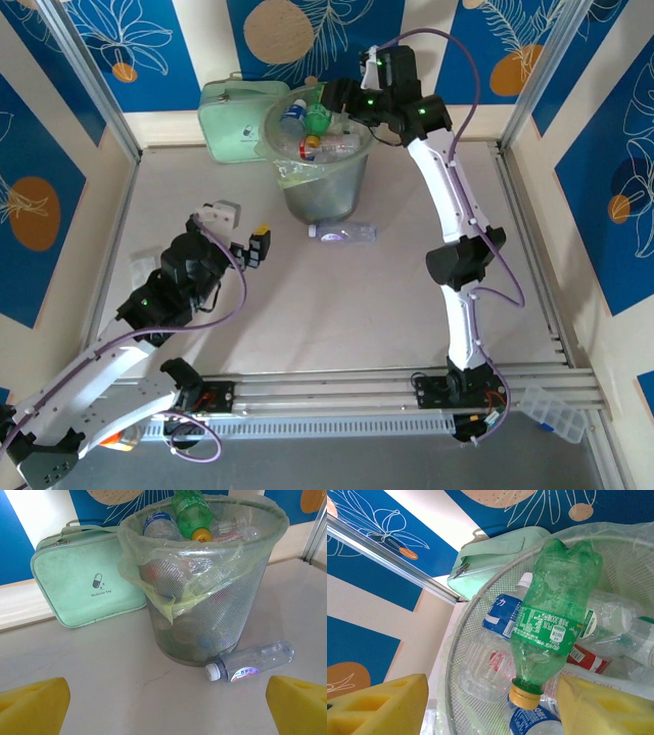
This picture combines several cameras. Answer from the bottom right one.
Straight-line range from the fingertips to the green bottle at x=554, y=617: 3.7 inches.
